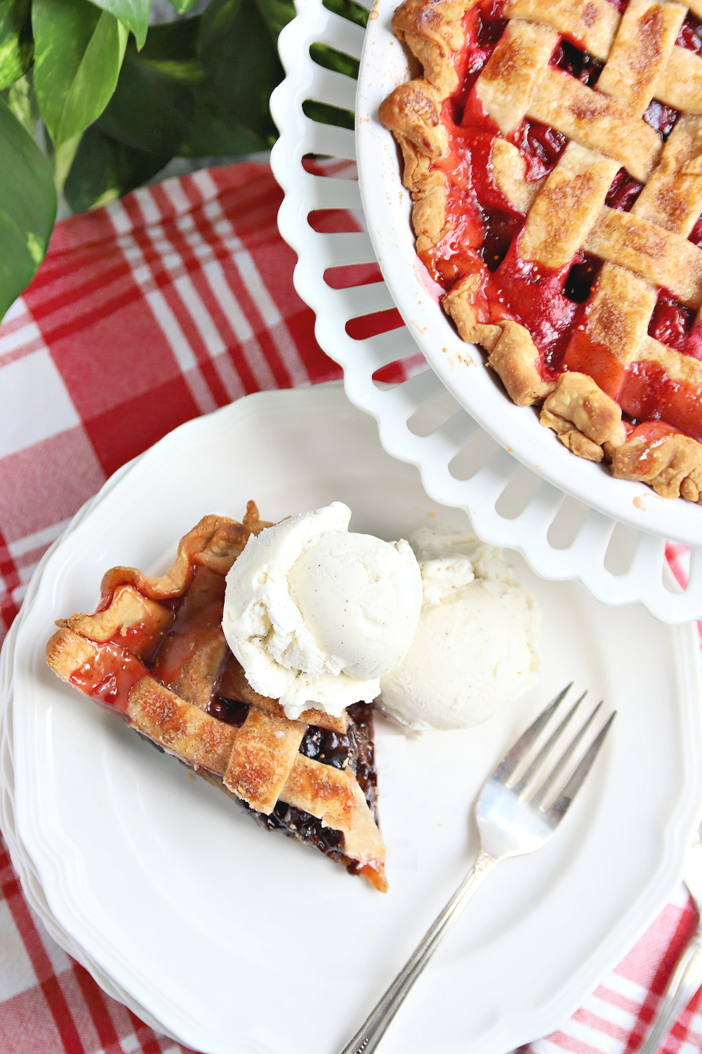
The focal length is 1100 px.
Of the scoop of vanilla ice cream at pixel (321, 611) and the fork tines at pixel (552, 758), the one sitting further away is the fork tines.
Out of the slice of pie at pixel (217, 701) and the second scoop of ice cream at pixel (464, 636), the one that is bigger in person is the slice of pie.
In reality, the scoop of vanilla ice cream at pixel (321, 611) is 5.3 centimeters wide.
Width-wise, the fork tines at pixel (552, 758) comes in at 2.4 centimeters.
